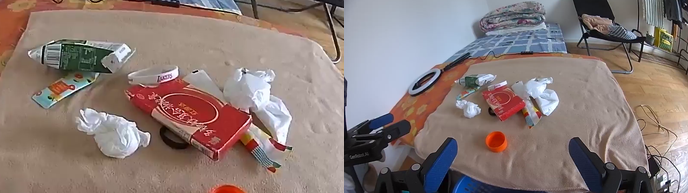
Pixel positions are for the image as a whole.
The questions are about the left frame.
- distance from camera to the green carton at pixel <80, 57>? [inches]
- 15.8in
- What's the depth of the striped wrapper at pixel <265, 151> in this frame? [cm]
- 36.0cm
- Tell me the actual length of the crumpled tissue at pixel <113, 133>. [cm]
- 7.5cm
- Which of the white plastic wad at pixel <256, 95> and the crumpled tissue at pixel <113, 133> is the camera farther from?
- The white plastic wad
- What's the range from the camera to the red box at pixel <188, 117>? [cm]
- 35.9cm
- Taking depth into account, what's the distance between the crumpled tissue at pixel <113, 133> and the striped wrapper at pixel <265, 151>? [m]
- 0.189m
